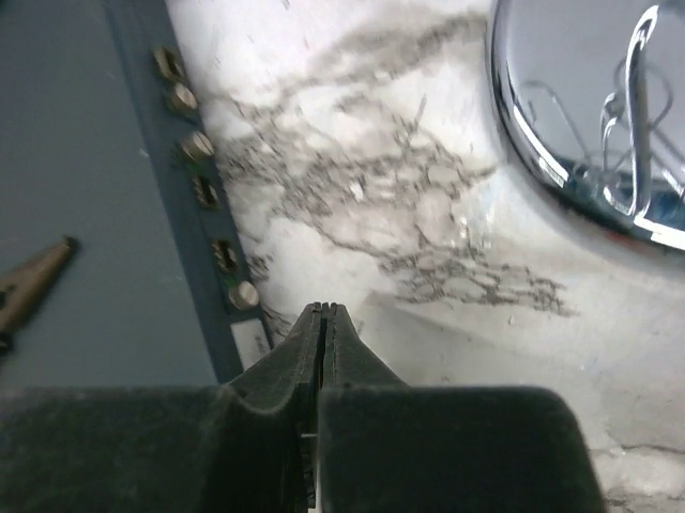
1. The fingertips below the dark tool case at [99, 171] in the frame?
Yes.
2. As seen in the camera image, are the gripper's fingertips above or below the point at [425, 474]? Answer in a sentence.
In the camera image, the gripper's fingertips are above the point at [425, 474].
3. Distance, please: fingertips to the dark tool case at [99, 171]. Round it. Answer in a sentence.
It measures 11 cm.
